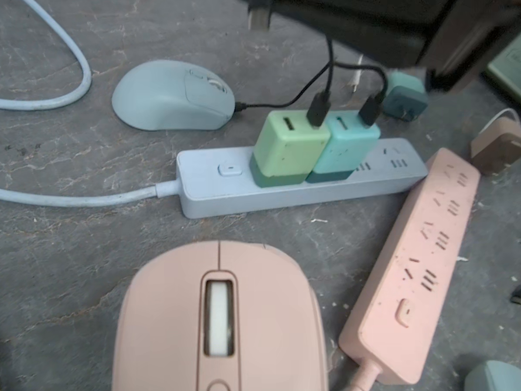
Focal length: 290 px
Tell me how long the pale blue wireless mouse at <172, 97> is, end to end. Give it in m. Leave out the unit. 0.108
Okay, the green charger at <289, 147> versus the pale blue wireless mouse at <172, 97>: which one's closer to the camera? green charger
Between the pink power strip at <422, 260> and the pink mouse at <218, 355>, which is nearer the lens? pink mouse
